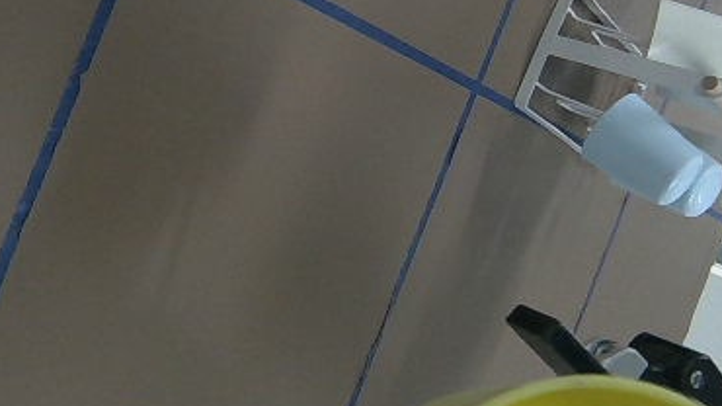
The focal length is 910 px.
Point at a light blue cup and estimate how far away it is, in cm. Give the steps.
Position in the image: (633, 145)
Endpoints: (600, 117), (685, 192)
Apparent size = √((685 − 600)² + (192 − 117)²) = 113 px
Actual size ≈ 9.9 cm
Depth = focal length × actual size / apparent size = 910 × 9.9 / 113 = 79.7 cm
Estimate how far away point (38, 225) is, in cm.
53.3
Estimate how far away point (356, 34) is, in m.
0.681
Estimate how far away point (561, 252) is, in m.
1.027
